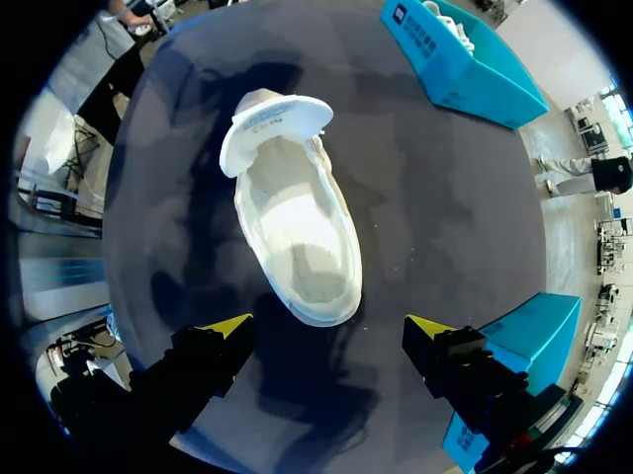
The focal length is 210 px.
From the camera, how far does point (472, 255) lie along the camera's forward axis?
0.28 m

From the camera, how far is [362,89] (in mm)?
271

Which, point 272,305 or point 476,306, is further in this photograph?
point 476,306

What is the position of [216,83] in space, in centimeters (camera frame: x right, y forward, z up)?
(-20.2, 24.5, 28.2)

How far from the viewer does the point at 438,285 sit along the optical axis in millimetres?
272

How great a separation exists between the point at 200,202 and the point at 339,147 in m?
0.20

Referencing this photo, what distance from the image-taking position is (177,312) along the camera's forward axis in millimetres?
228

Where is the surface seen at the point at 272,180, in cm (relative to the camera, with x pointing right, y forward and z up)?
(-6.7, 22.8, 7.3)

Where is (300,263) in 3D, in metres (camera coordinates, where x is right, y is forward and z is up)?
(-0.035, 0.240, -0.024)

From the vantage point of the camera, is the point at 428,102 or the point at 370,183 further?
the point at 428,102

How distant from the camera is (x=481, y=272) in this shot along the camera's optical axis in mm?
283

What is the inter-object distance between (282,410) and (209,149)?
1.337ft

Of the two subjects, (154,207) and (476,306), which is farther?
(476,306)

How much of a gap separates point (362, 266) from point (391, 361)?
153 millimetres

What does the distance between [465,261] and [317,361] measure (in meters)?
0.27

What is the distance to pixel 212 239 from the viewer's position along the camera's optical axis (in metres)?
0.24

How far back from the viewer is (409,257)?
10.53 inches

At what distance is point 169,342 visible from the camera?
22.3cm

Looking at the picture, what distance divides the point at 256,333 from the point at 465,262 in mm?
324

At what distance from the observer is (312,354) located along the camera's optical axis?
24.9 cm

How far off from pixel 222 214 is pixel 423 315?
31.1 cm
